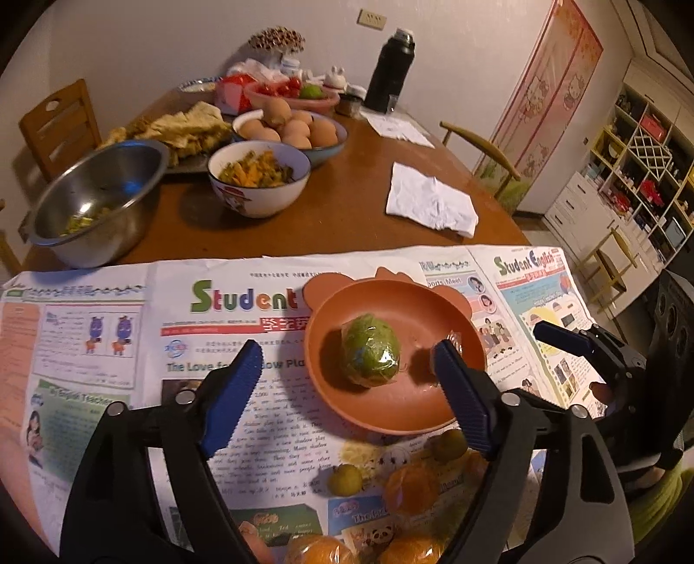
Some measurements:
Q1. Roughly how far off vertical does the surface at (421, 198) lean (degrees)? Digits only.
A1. 85

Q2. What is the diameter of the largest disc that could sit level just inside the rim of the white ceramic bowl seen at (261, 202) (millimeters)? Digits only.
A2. 109

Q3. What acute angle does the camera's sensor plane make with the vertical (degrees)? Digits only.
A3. 50

